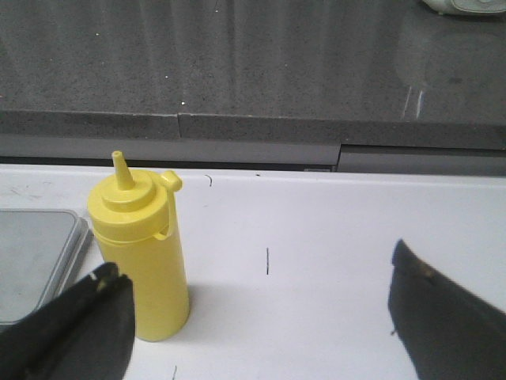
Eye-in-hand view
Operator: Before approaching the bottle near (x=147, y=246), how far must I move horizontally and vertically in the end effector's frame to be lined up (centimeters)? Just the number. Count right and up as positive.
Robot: -7.9, -7.4
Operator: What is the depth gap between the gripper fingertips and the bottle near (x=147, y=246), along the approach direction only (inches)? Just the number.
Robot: 5.9
